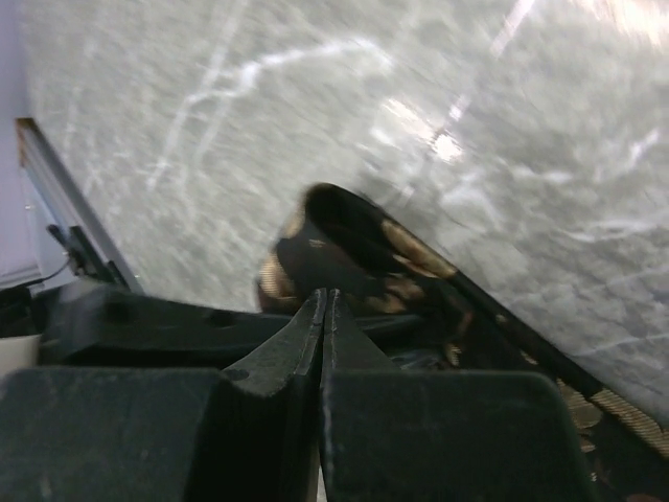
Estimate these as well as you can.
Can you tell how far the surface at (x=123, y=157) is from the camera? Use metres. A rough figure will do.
Around 0.36 metres
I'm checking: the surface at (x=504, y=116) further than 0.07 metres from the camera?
Yes
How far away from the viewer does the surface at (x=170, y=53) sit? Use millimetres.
Around 263 millimetres
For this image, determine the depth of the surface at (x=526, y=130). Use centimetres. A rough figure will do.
Around 13 centimetres
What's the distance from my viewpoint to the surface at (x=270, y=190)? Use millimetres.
Around 231 millimetres
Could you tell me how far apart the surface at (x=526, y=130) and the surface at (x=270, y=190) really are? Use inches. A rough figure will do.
Around 6 inches
